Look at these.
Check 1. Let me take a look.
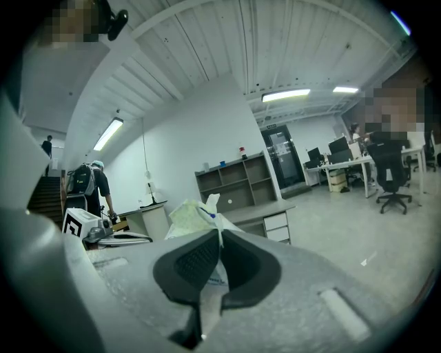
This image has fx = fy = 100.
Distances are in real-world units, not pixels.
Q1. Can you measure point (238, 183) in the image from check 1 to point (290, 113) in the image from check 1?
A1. ~3.89 metres.

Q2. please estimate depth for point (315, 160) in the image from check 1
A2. ~2.56 metres.

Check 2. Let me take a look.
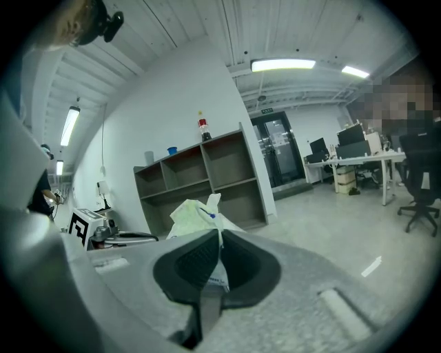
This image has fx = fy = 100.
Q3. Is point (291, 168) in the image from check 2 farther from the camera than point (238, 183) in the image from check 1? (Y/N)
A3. Y.

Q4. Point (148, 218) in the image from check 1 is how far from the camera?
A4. ~1.07 metres.

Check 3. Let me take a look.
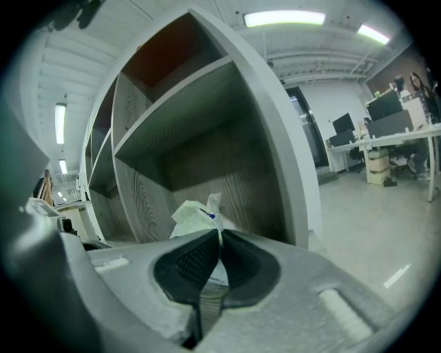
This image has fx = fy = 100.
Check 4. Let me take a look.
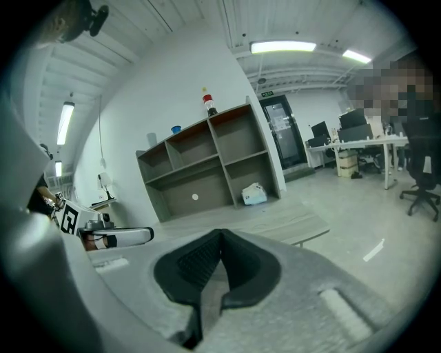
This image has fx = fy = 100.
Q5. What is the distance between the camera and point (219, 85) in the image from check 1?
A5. ~1.41 metres.

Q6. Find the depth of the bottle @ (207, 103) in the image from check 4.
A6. ~0.55 metres.

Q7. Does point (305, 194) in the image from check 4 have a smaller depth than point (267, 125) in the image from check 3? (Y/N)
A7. N.

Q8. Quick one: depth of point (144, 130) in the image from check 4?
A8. ~0.76 metres.

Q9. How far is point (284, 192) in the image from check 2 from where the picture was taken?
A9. ~2.89 metres.

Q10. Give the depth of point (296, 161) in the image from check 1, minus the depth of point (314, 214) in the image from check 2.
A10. 2.04 metres.

